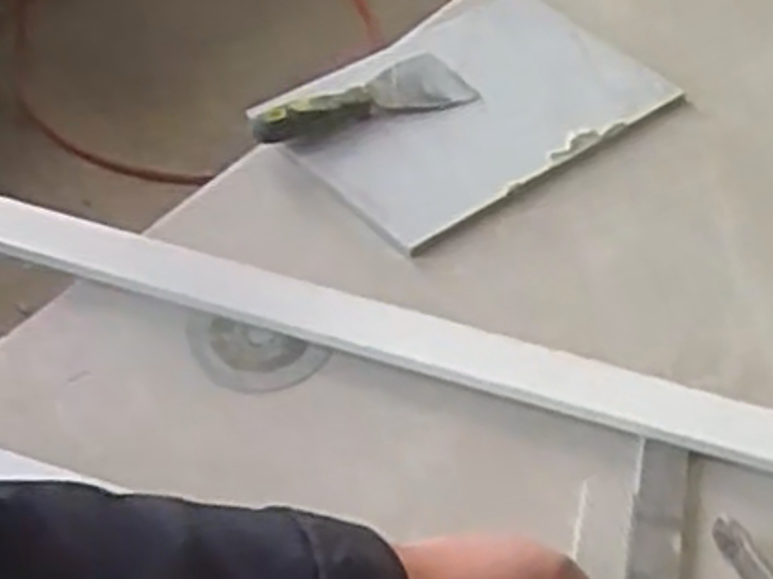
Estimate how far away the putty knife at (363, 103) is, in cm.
98.5
